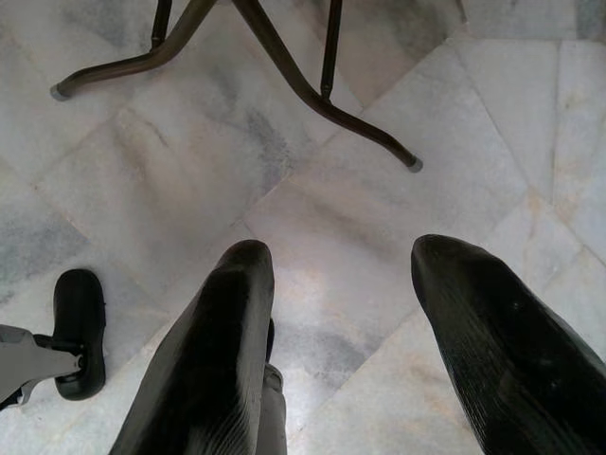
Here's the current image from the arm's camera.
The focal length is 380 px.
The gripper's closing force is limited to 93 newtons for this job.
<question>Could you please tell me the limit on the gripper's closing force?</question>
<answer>93 newtons</answer>
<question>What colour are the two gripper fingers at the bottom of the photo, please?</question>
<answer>The gripper fingers are black.</answer>
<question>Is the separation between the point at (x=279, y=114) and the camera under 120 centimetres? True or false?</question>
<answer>True</answer>
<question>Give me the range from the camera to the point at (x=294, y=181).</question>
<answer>About 68.1 centimetres</answer>
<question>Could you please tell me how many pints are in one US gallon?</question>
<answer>8 pints</answer>
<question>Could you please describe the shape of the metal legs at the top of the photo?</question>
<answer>Thin, curved and crossing tubes</answer>
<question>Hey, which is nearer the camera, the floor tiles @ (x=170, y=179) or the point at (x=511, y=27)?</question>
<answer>The floor tiles @ (x=170, y=179)</answer>
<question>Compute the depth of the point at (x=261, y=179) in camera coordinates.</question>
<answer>About 67.5 centimetres</answer>
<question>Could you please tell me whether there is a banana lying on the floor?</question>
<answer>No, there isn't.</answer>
